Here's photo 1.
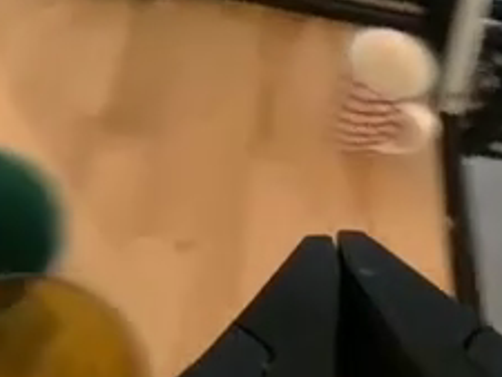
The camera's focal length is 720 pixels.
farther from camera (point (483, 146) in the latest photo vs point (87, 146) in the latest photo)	point (483, 146) in the latest photo
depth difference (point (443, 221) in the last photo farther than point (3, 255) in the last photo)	14.3 inches
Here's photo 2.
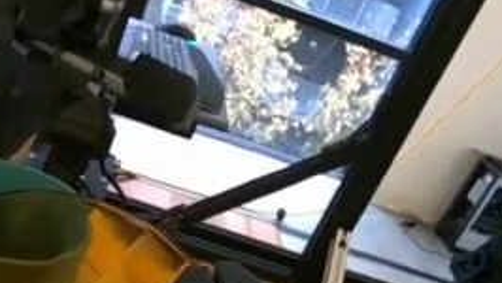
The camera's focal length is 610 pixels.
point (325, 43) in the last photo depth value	134.5 inches
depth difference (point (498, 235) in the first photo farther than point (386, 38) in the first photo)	43.0 inches
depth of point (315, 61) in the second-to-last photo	30.2 inches
